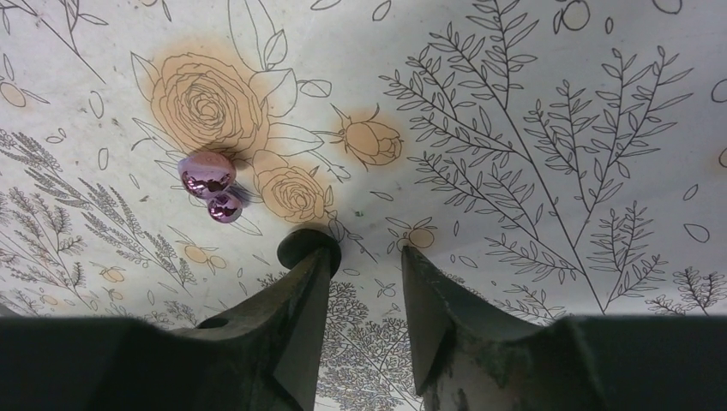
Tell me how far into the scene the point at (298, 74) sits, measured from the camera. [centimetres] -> 11.3 cm
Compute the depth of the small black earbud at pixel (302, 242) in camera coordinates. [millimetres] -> 151 mm
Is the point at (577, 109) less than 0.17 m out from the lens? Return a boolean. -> true
